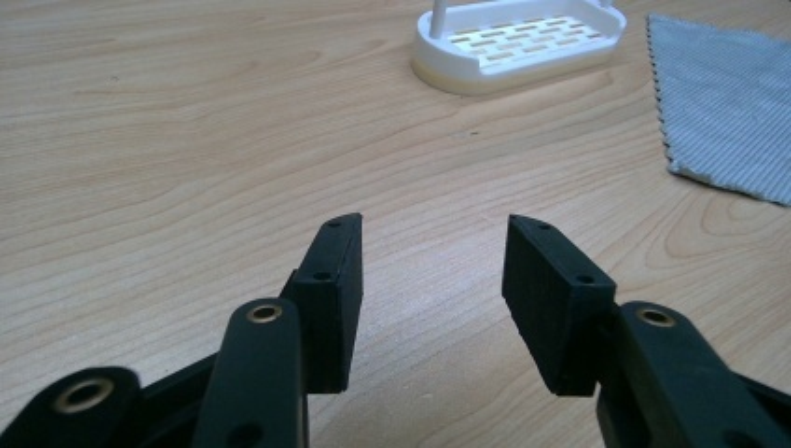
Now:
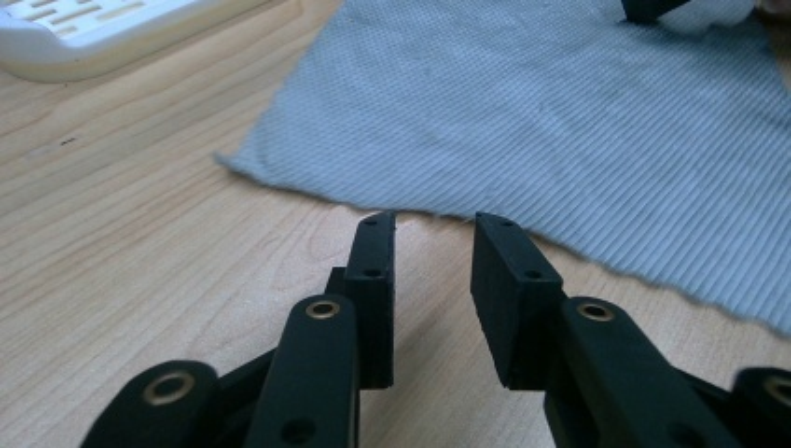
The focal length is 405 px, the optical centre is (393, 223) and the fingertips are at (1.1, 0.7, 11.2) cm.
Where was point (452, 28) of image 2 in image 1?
[747, 88]
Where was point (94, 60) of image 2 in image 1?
[486, 85]
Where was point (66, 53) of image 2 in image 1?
[477, 76]
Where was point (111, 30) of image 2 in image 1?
[502, 68]
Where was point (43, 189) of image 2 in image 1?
[468, 160]
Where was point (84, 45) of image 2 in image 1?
[489, 74]
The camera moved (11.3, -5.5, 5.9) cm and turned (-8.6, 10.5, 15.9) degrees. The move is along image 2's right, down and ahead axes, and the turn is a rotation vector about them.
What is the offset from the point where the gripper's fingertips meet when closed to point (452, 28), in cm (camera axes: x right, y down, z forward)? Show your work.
Same point in image 1: (747, 88)
Lens distortion: small
Without the rotation = (747, 88) rotated by (8.6, -10.5, -15.9) degrees = (601, -41)
Parallax in x = 601 - 452 = 149 px
Pixels from centre = 601 - 393 = 208 px
Depth = (focal length * move right - pixels from centre * move ahead) / parallax = (405 * 11.3 - 208 * 5.9) / 149 = (4576.5 - 1227.2) / 149 = 3349.3 / 149 = 22.5 cm
Right of the camera = (x - centre x) * depth / focal length = (452 - 393) * 22.5 / 405 = 3.3 cm
Down from the camera = (y - centre y) * depth / focal length = (28 - 223) * 22.5 / 405 = -10.8 cm
From the fingertips = (right, down, depth) - fingertips = (3.3, -10.8, 22.5) - (1.1, 0.7, 11.2) = (2.2, -11.5, 11.3) cm
If I closed now, would that point be between the fingertips? no
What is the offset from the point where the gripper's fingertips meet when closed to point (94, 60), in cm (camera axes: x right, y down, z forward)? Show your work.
Same point in image 1: (486, 85)
Lens distortion: small
Without the rotation = (486, 85) rotated by (8.6, -10.5, -15.9) degrees = (363, 5)
Parallax in x = 363 - 94 = 269 px
Pixels from centre = 363 - 393 = -30 px
Depth = (focal length * move right - pixels from centre * move ahead) / parallax = (405 * 11.3 - (-30) * 5.9) / 269 = (4576.5 - (-177)) / 269 = 4753.5 / 269 = 17.7 cm
Right of the camera ≈ -13.2 cm
Down from the camera ≈ -7.2 cm
From the fingertips = (right, down, depth) - fingertips = (-13.2, -7.2, 17.7) - (1.1, 0.7, 11.2) = (-14.3, -7.9, 6.5) cm
If I closed now, would that point be between the fingertips? no
